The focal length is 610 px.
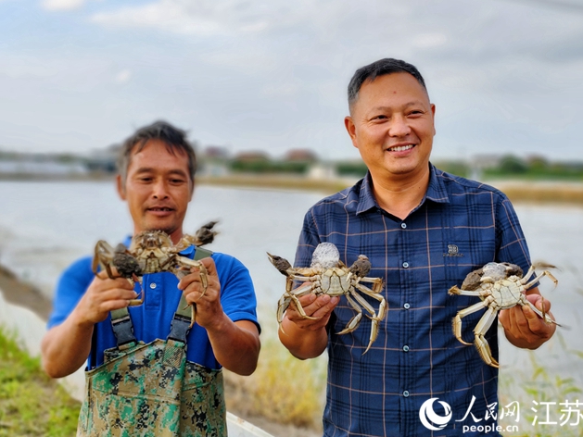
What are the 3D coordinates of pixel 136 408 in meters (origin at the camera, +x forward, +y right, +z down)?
(3.26, -0.82, 1.01)

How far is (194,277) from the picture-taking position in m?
3.03

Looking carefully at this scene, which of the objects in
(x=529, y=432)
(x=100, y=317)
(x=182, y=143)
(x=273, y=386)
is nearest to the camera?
(x=100, y=317)

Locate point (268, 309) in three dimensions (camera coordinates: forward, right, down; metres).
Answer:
(8.45, -0.32, 1.25)

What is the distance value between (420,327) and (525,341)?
58 cm

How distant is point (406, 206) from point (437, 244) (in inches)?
11.5

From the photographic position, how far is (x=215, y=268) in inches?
126

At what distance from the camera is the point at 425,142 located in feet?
11.1

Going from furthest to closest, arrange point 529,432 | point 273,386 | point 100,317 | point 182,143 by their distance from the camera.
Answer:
point 273,386 → point 529,432 → point 182,143 → point 100,317

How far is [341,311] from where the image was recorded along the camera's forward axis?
3.51m

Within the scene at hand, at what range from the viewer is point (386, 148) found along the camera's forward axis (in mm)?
3367

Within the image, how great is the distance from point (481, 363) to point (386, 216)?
95 centimetres

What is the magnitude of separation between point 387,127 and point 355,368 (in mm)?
1324

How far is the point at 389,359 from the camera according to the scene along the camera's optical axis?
10.8 ft

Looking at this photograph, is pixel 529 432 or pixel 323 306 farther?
pixel 529 432

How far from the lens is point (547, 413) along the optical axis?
5.30m

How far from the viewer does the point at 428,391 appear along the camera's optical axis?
324cm

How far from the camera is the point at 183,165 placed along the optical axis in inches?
139

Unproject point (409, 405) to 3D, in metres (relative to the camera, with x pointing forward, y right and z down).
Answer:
(3.22, 0.62, 0.99)

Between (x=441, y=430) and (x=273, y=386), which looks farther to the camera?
(x=273, y=386)

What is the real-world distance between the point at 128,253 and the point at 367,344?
4.49ft

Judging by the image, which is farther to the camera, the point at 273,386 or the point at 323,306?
the point at 273,386

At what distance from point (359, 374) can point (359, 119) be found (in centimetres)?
142
